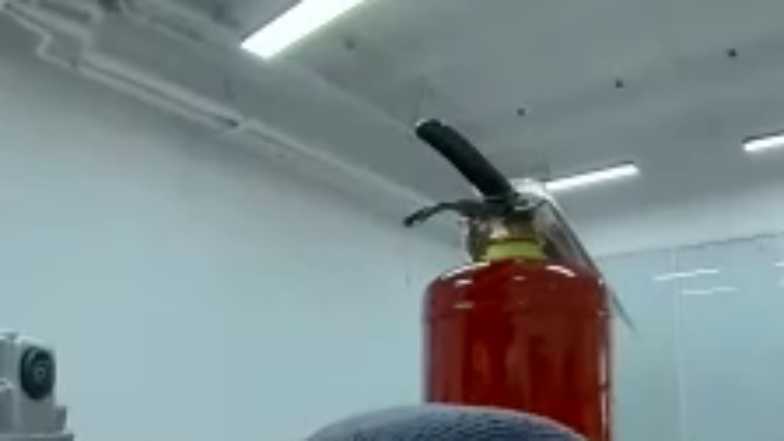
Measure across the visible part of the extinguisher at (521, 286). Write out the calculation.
True size ~ 11.7 cm
Edges: (427, 284), (608, 289)
Size in pixels = sqrt((608 - 427)**2 + (289 - 284)**2) = 181 px
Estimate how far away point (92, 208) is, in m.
3.036
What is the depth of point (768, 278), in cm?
471.8
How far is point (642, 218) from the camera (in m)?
5.676
